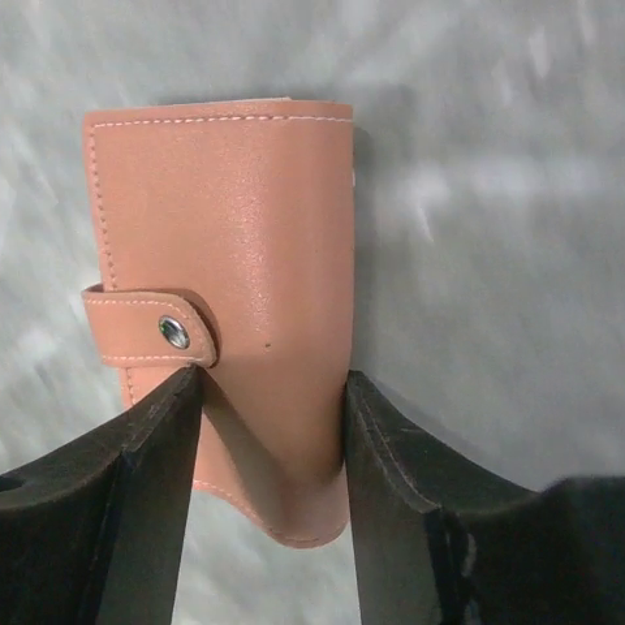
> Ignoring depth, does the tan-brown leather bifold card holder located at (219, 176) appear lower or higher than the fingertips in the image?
Higher.
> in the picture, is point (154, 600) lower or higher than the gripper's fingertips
Lower.
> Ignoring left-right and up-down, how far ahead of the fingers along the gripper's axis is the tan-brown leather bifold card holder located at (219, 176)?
Approximately 0.024 meters.
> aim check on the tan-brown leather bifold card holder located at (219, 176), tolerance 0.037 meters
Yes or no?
no
